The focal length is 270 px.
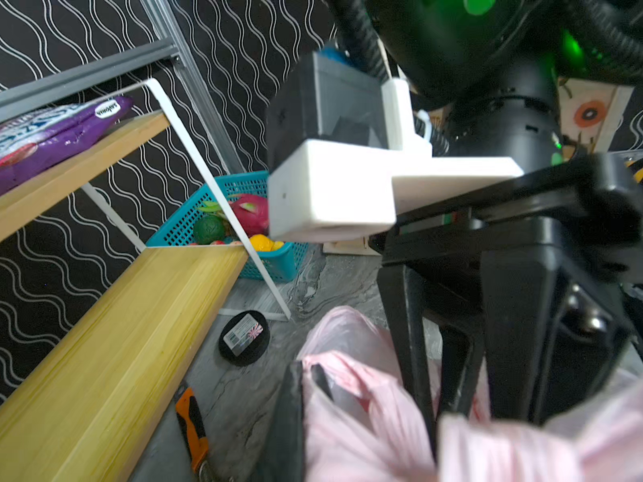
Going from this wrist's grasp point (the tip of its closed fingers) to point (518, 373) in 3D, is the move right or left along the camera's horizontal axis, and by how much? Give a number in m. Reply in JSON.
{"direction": "right", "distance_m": 0.064}

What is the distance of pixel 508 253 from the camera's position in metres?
0.091

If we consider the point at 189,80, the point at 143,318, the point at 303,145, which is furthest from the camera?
the point at 189,80

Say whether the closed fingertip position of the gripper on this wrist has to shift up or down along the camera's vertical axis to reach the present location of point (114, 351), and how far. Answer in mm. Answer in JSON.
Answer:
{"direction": "down", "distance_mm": 63}

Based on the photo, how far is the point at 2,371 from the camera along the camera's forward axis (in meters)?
0.369

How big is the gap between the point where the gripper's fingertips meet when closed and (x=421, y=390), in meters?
0.050

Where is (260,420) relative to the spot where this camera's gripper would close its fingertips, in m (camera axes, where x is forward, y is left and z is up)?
(0.261, 0.075, -0.171)

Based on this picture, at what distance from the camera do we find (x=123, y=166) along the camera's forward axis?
1.691ft

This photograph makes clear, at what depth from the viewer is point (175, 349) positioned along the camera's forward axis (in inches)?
10.40

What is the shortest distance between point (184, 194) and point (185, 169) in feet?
0.196

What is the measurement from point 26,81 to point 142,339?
426mm

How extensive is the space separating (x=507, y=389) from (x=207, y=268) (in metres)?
0.324

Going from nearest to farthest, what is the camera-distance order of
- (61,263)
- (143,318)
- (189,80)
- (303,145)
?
(303,145), (143,318), (61,263), (189,80)

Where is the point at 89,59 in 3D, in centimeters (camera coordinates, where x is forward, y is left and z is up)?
(45.0, 42.0, 30.7)

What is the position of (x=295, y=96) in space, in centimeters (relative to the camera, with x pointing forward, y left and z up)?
(6.5, 0.6, 3.4)

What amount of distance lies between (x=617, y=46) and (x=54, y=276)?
2.124 feet

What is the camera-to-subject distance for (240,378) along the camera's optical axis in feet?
1.323

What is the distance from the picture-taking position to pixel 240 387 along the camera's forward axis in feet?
1.297

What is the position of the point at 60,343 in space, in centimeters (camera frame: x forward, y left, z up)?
(31.2, 31.1, -11.3)

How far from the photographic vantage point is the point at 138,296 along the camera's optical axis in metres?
0.335

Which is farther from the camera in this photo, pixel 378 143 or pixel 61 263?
pixel 61 263

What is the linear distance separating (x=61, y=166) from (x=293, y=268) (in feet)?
1.142

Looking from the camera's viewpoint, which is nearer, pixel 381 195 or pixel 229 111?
pixel 381 195

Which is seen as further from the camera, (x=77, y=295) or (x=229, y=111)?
(x=229, y=111)

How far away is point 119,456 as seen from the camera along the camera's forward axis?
20.7cm

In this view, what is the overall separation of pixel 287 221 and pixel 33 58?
59.9 centimetres

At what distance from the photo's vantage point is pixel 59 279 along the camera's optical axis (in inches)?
16.72
